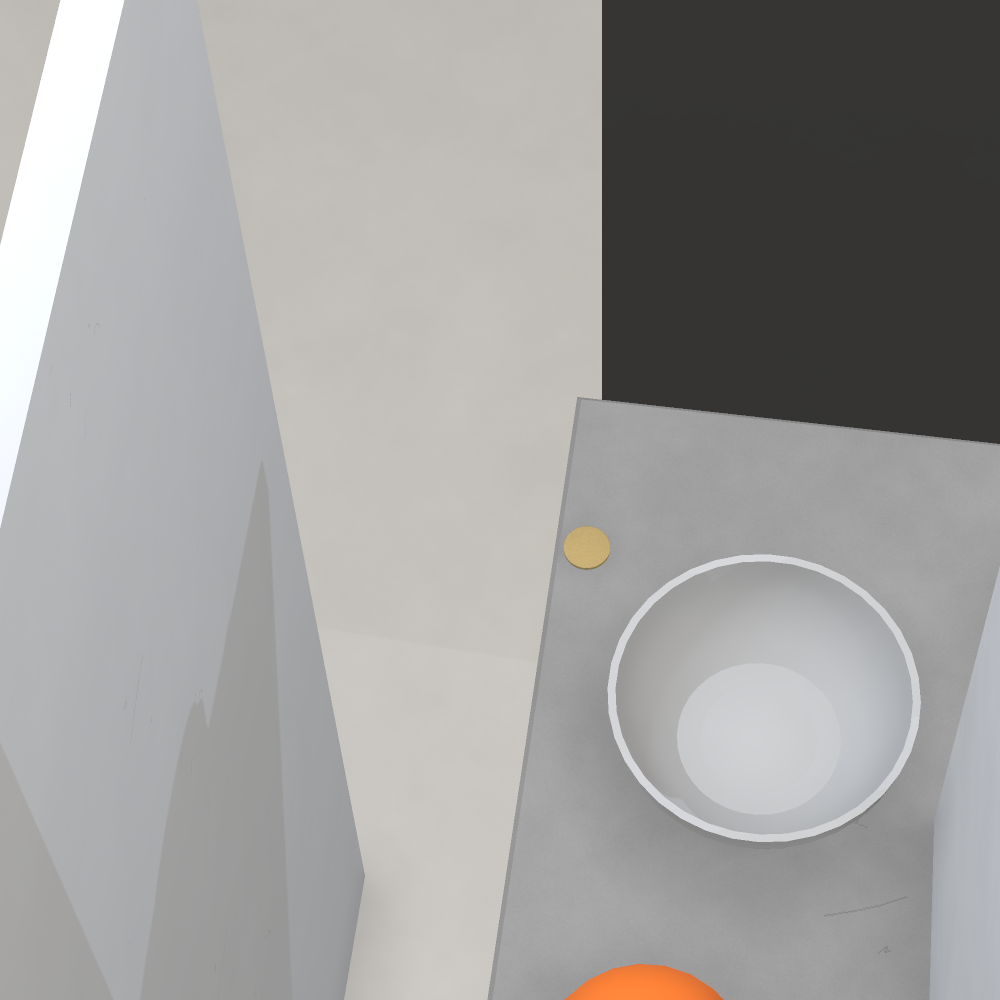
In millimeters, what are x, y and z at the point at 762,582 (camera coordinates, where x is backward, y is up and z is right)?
(-1237, -32, 101)

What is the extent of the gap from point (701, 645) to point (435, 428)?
81.5cm

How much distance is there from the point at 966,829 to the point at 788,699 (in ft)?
0.563

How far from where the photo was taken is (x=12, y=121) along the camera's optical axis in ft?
7.090

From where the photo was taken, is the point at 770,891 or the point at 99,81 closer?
the point at 99,81

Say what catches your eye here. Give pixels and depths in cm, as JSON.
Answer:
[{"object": "bowl", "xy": [763, 700], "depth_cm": 124.7}]

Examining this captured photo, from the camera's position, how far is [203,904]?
4.418 ft

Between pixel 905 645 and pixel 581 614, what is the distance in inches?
5.35

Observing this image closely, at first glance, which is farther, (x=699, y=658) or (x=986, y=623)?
(x=699, y=658)

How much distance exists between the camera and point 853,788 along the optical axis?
1.217m

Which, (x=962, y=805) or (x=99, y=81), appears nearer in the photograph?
(x=99, y=81)

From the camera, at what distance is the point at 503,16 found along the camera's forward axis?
7.179 ft

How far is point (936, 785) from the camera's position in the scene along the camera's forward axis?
1.233 metres

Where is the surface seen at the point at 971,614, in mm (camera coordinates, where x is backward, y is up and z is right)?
(-1265, -45, 186)

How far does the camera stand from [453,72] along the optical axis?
2169mm

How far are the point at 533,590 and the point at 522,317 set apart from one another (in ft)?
0.643

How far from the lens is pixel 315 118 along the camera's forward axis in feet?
7.071

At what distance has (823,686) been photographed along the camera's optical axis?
1.246m
